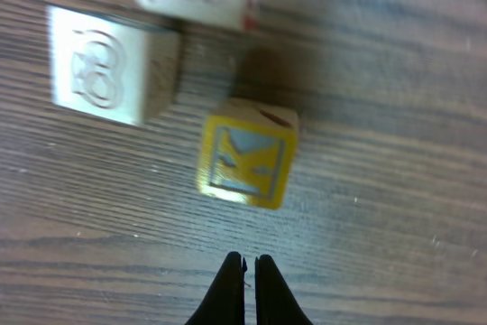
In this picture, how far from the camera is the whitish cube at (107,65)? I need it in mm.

89

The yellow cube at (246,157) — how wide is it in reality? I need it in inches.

1.2

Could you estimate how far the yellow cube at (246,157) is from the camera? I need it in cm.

9.6

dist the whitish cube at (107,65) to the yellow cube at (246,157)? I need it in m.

0.051

